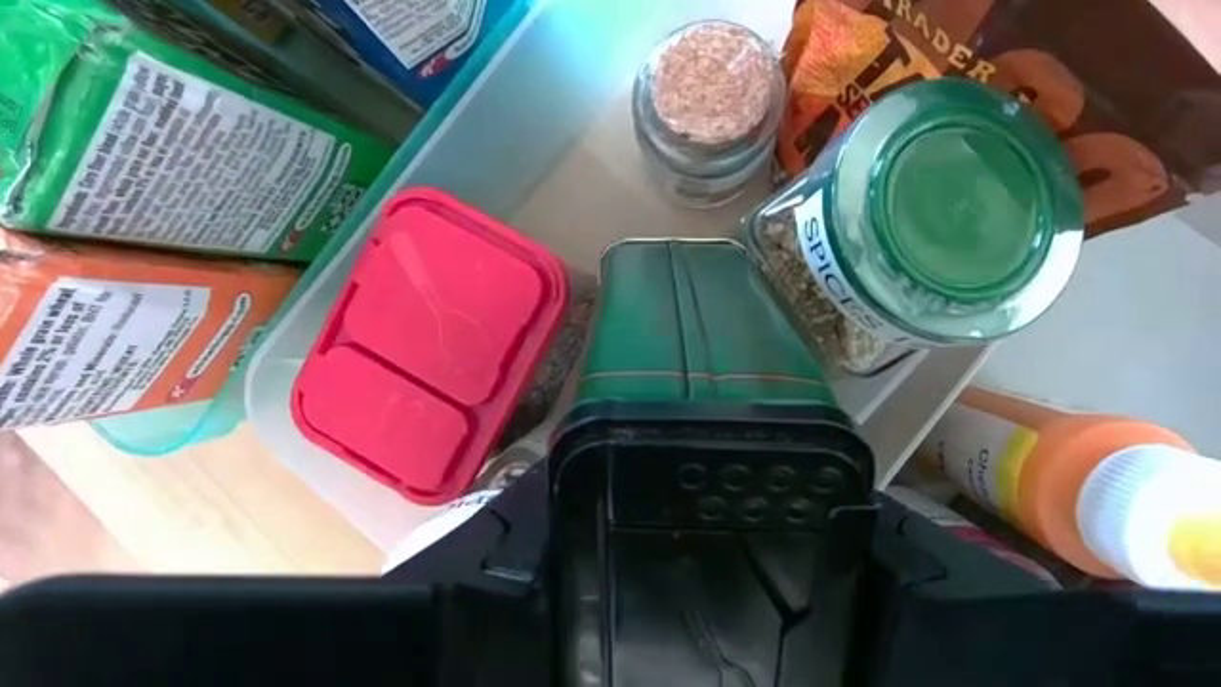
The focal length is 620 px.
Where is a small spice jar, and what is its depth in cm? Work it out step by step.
Pixel: (710, 79)
Endpoints: (634, 114), (779, 114)
Span in the image = 779 - 634 = 145 px
Real span ≈ 3.7 cm
Distance = focal length × real span / span in the image = 620 × 3.7 / 145 = 15.8 cm
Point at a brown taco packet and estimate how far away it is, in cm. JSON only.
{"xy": [1092, 58], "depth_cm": 9.3}
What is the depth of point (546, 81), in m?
0.174
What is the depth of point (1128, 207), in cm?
10.5
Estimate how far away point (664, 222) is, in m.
0.213
